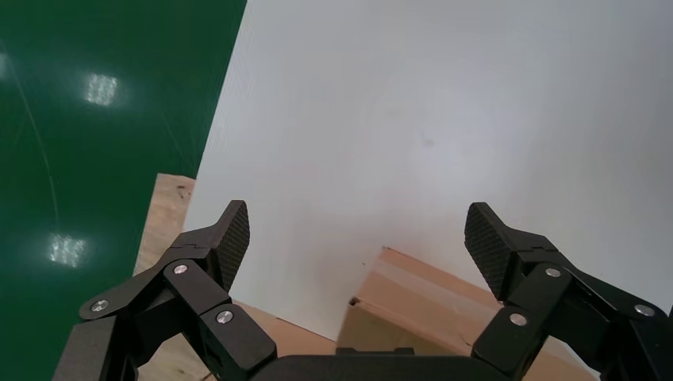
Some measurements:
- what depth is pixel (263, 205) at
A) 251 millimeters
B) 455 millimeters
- B
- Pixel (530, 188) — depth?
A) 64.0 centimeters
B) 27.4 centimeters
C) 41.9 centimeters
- C
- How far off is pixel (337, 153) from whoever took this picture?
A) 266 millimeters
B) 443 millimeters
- B
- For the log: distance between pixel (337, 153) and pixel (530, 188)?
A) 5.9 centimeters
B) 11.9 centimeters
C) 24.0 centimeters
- C
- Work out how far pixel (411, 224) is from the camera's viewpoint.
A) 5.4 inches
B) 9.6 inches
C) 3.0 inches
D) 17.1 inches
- D
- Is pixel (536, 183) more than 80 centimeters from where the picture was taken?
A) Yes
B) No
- B
